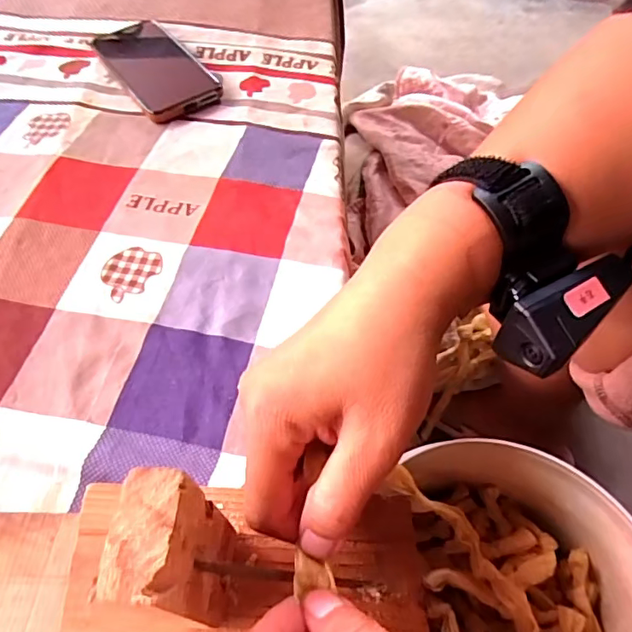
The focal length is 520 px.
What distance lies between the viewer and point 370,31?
4.127ft

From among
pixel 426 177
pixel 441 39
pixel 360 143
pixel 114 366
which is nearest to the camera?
pixel 114 366

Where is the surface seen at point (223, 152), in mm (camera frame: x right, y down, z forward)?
(-83, -148, 474)

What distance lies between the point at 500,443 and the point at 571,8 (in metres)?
1.40

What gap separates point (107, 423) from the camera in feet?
1.07

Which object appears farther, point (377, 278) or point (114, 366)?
point (114, 366)

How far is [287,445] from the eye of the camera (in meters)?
0.21

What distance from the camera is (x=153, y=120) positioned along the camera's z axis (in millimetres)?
493

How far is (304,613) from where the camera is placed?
0.644ft

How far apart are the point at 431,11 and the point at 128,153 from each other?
48.25 inches

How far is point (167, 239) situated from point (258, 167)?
0.10 m

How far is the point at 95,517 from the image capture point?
25.9cm

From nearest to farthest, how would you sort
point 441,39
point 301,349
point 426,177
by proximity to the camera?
point 301,349 < point 426,177 < point 441,39

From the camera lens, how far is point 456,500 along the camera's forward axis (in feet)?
1.67

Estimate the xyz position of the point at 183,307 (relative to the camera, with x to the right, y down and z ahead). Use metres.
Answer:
(-0.095, -0.006, 0.376)

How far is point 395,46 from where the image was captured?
1268mm

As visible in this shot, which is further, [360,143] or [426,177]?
[360,143]

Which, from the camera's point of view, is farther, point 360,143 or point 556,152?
point 360,143

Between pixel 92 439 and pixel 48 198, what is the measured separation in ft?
0.72

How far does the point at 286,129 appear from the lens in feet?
1.62

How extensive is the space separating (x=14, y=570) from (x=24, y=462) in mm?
64

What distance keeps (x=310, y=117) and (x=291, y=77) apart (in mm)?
75

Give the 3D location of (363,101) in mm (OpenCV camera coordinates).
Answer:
(93, -421, 1026)
